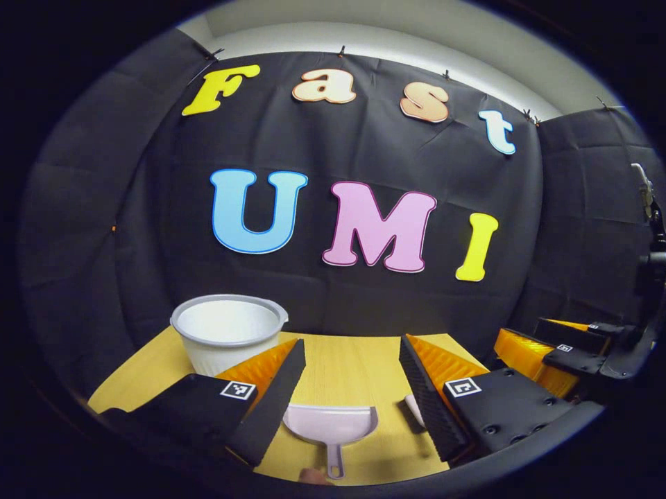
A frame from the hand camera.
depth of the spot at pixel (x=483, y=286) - 49.3 cm
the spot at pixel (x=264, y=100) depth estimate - 40.7 cm
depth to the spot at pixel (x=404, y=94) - 41.4 cm
